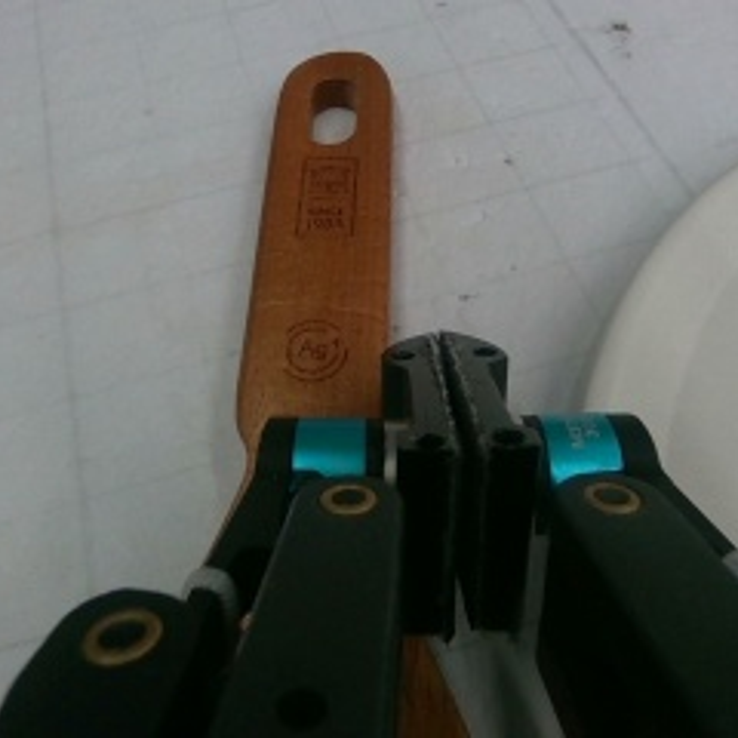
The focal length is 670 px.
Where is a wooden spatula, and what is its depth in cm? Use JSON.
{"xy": [321, 284], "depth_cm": 11.6}
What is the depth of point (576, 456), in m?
0.074
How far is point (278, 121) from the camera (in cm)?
13.9
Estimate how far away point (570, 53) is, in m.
0.156
